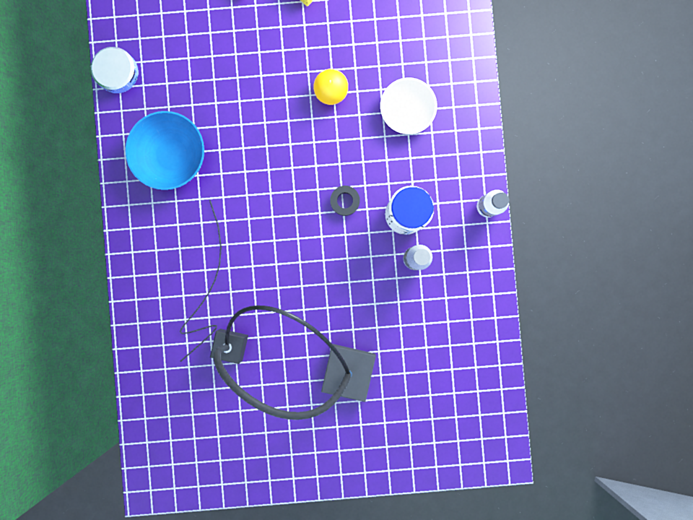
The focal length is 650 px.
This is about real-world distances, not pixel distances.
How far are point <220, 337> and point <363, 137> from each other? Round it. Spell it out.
Forty-nine centimetres.

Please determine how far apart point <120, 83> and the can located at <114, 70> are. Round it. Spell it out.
Three centimetres.

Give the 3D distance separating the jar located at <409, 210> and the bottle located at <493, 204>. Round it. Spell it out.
Sixteen centimetres.

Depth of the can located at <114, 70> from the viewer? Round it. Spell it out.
One hundred twenty-eight centimetres.

